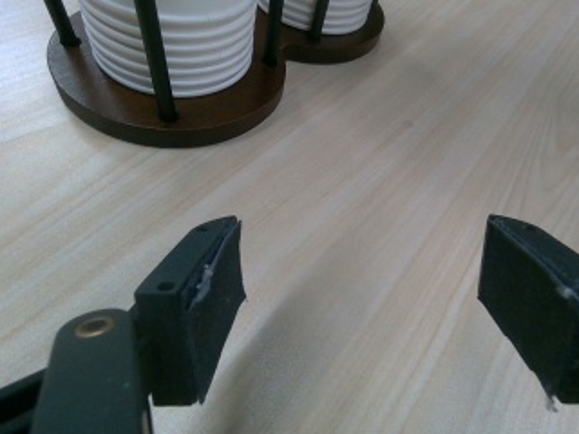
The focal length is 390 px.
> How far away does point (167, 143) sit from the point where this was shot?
173 millimetres
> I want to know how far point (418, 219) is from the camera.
174 millimetres
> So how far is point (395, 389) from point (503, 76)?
232 millimetres
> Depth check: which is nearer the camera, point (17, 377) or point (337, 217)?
point (17, 377)
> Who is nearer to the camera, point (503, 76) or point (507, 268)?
point (507, 268)
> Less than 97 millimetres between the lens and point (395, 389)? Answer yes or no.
no
